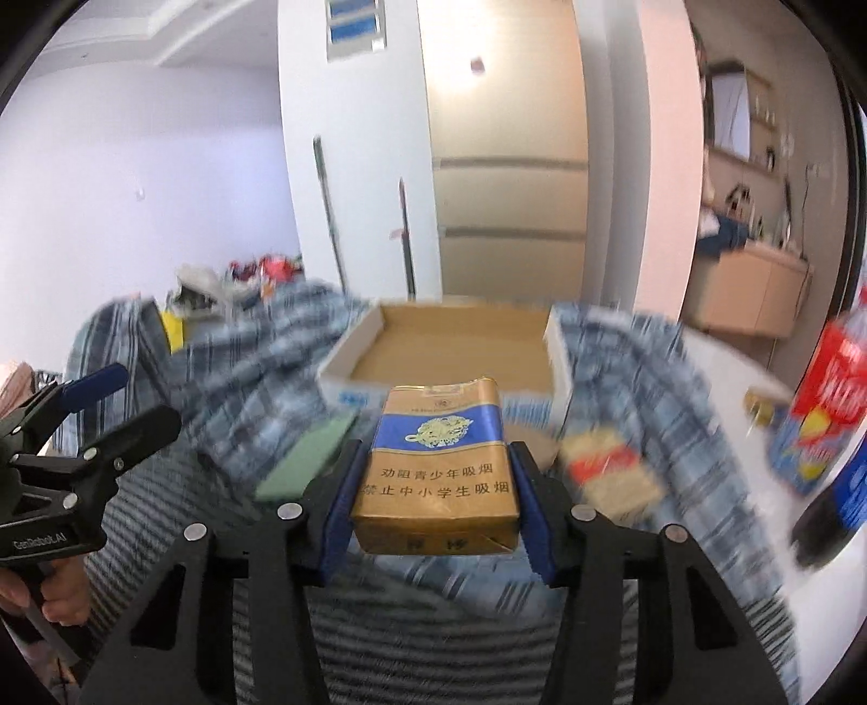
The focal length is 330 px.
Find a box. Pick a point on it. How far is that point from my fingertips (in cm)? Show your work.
Where the fingertips would meet: pixel (434, 454), depth: about 12.9 cm
Box: pixel (438, 488), depth: about 9.7 cm
Ahead = object depth - fingertip depth = 9.7 - 12.9 = -3.2 cm
Right of the fingertips: about 0.1 cm
Down from the fingertips: about 0.2 cm
Total distance = sqrt(ahead^2 + right^2 + down^2) = sqrt((-3.2)^2 + 0.1^2 + 0.2^2) = 3.2 cm
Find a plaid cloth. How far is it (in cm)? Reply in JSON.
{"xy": [242, 385], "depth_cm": 36.2}
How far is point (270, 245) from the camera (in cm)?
309.0
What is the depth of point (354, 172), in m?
1.498
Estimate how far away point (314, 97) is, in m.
1.271
